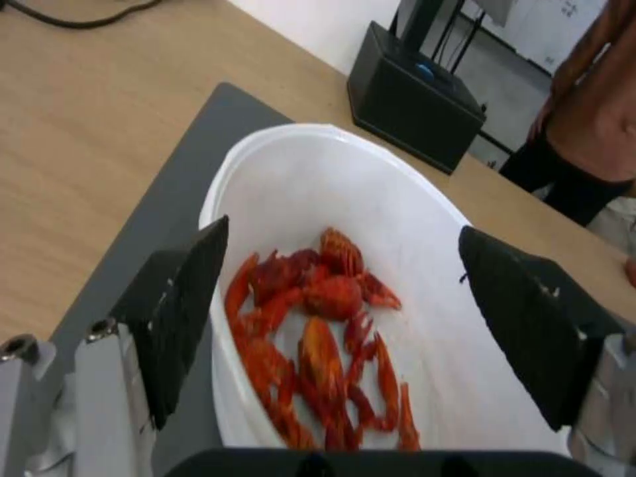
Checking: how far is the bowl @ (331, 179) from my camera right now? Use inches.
10.4 inches.
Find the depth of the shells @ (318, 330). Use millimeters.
221 millimeters.
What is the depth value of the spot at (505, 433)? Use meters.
0.210 meters.
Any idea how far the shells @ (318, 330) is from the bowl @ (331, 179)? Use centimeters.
9.6 centimeters.
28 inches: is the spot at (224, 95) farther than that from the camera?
No.
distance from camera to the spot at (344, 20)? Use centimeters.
58.9 centimeters.
